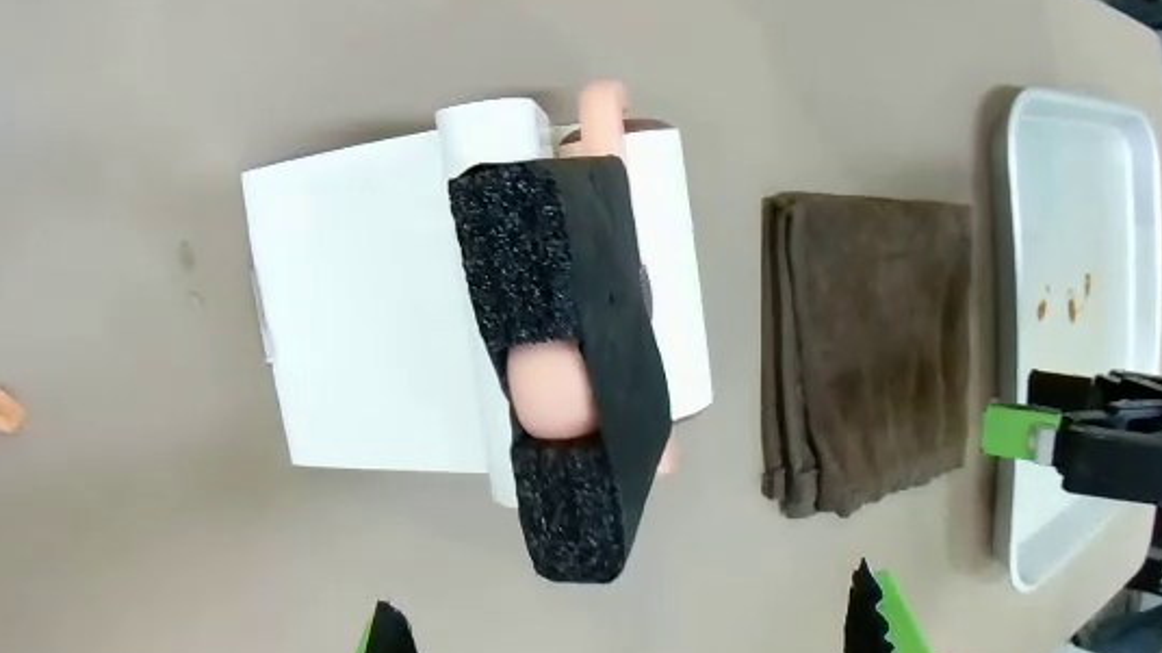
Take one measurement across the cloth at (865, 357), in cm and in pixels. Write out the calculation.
True span ~ 16.8 cm
Opposite edges: (864, 505), (868, 199)
Apparent span = sqrt((868 - 864)**2 + (505 - 199)**2) = 306 px
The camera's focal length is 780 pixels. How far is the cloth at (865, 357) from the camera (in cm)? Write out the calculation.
Depth = focal length * true span / apparent span = 780 * 16.8 / 306 = 42.8 cm
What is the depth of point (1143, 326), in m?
0.643
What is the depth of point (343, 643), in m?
0.284
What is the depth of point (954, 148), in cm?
43.7
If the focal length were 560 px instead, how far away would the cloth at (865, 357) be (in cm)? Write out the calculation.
Depth = focal length * true span / apparent span = 560 * 16.8 / 306 = 30.7 cm
